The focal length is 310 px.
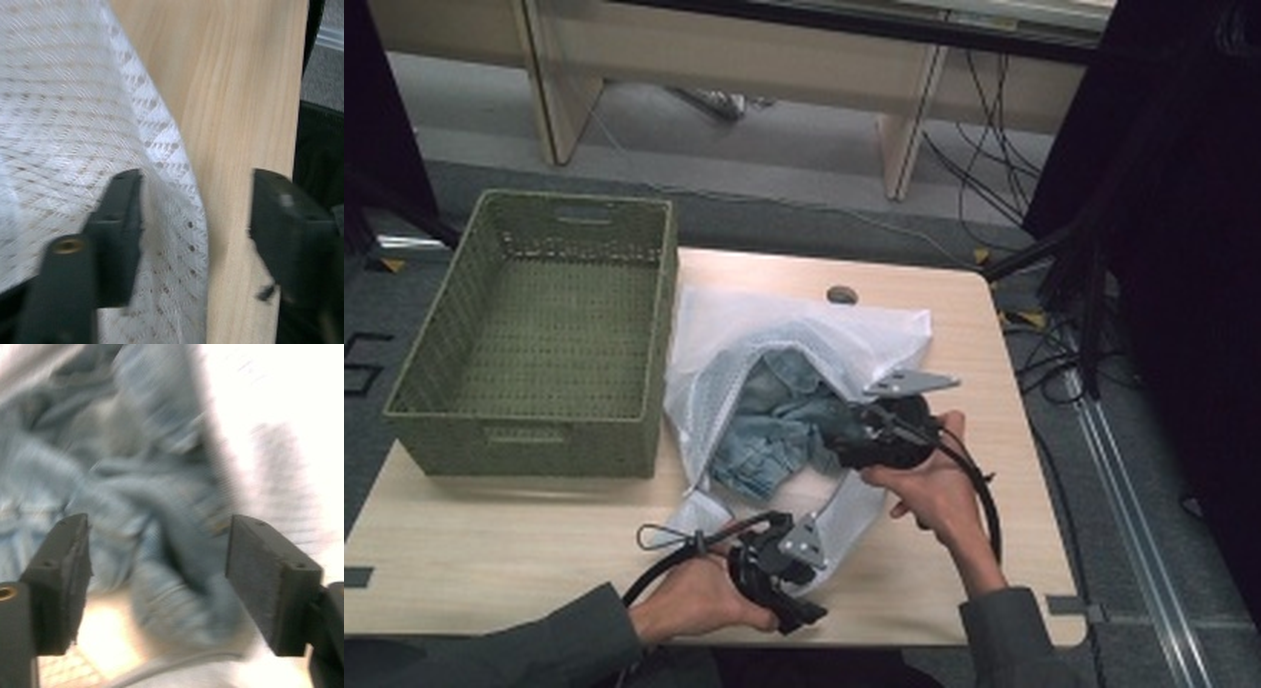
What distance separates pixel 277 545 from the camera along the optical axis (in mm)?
84

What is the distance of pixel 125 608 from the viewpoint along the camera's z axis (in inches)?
7.53

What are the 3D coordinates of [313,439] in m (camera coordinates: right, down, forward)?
(0.116, -0.064, 0.276)

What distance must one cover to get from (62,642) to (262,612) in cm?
5.0

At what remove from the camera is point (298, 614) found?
76mm

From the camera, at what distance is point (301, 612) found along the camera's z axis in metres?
0.08

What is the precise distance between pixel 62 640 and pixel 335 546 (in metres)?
0.21

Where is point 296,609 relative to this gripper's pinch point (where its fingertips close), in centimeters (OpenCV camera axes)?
(3.5, 1.5, -3.7)

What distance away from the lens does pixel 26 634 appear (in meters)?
0.05

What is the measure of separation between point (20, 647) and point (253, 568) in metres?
0.06

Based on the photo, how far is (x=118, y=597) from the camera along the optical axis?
0.19 metres

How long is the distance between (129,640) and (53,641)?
12.4 cm

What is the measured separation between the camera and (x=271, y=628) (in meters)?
0.08

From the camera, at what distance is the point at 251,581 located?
0.09 m

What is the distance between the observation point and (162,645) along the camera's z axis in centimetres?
18.2

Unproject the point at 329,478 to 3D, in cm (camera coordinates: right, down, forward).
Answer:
(11.9, -2.9, 25.7)

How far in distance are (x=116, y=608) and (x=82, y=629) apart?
0.080ft

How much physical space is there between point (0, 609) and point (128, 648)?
13.7cm

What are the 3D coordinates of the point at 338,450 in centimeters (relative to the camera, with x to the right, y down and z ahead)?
(13.4, -5.3, 27.2)
